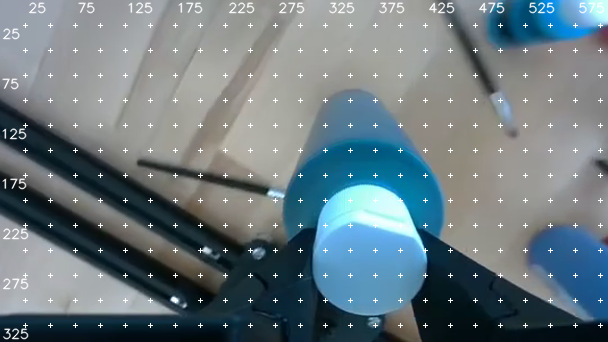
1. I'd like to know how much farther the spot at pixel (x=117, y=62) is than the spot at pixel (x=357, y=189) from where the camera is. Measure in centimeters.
18
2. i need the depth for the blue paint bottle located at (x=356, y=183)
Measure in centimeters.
10
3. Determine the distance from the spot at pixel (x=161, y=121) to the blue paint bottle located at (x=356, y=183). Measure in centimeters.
22
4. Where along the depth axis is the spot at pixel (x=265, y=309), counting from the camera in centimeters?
6
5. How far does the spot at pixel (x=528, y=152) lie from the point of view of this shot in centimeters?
26
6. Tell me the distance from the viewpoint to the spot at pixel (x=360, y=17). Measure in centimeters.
25
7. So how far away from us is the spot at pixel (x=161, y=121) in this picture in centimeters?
28
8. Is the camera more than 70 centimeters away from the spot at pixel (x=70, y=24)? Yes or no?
no
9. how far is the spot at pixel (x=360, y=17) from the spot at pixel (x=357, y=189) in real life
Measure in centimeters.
19
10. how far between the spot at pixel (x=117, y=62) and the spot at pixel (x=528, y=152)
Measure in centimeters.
31
